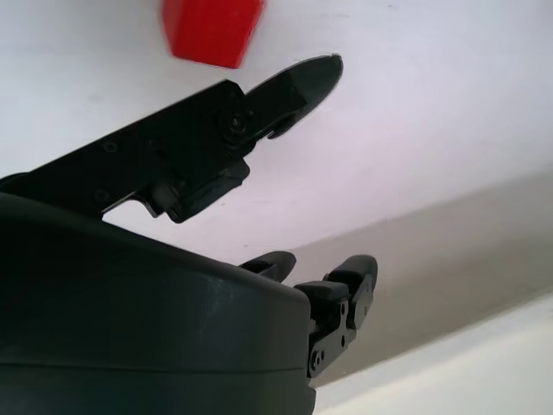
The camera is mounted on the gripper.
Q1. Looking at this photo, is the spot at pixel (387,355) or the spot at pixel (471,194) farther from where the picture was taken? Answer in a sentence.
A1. Of the spot at pixel (387,355) and the spot at pixel (471,194), the more distant from the viewpoint is the spot at pixel (387,355).

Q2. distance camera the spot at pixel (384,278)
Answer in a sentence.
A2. The spot at pixel (384,278) sits 0.999 metres from the camera.

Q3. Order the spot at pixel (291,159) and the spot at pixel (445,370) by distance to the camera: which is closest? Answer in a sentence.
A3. In the comparison between the spot at pixel (291,159) and the spot at pixel (445,370), the closer to the camera is the spot at pixel (291,159).

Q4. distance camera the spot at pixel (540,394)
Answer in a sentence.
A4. The camera sees the spot at pixel (540,394) at a depth of 0.836 metres.

